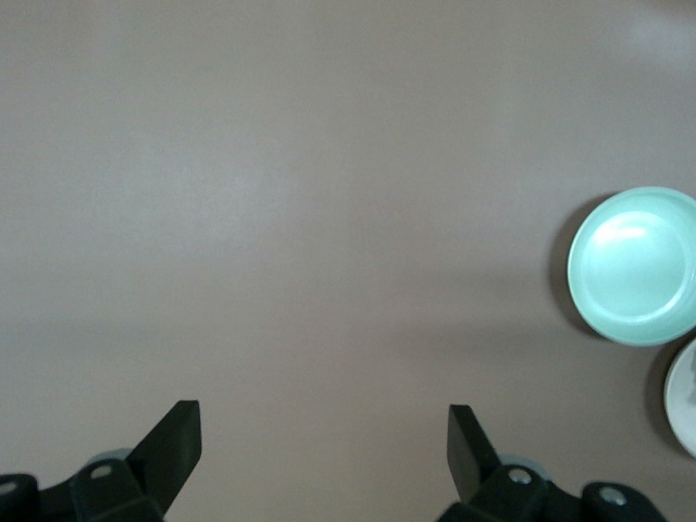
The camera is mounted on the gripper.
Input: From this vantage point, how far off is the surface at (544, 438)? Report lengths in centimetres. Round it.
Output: Around 57 cm.
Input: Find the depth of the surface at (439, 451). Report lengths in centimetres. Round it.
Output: The surface at (439, 451) sits about 57 cm away.
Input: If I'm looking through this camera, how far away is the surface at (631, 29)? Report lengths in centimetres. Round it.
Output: Estimated at 53 cm.
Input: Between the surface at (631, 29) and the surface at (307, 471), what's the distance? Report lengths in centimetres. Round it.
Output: Roughly 72 cm in a straight line.
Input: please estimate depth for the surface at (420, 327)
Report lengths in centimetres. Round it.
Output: It's about 56 cm away.
